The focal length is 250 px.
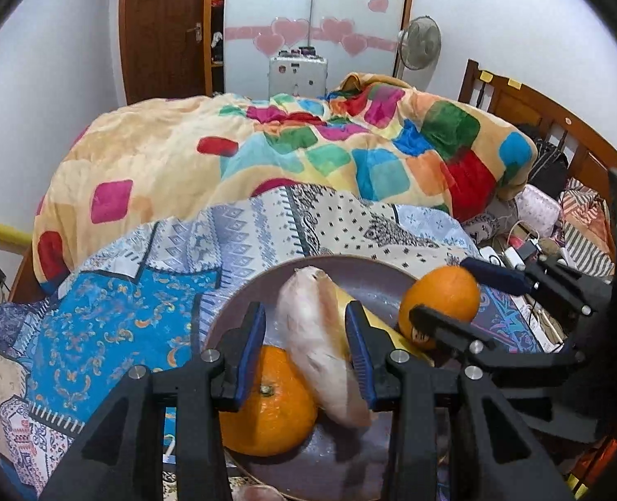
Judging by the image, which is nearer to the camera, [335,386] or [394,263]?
[335,386]

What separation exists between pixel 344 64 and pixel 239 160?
176.8cm

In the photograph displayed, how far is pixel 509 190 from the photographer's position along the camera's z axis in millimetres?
523

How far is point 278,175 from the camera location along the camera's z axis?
0.349 m

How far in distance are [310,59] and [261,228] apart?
143.4 centimetres

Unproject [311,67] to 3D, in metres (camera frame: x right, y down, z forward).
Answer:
(0.023, -1.096, 1.226)

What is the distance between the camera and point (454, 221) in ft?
1.479

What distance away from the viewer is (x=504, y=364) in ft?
0.250

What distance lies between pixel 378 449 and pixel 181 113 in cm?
81.6

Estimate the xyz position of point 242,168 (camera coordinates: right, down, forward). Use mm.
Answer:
(-98, -122, 354)

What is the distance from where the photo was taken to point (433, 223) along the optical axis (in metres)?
0.438

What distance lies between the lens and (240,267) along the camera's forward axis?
314 millimetres

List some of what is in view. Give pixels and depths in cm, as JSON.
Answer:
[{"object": "plate", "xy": [360, 271], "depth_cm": 21.6}, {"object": "pale sweet potato", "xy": [318, 349], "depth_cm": 11.6}]

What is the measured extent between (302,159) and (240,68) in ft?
5.070

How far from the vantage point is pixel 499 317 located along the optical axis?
19.7 cm

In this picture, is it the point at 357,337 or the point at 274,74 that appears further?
the point at 274,74

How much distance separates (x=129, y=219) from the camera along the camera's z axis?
0.326m

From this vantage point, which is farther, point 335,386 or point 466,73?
point 466,73
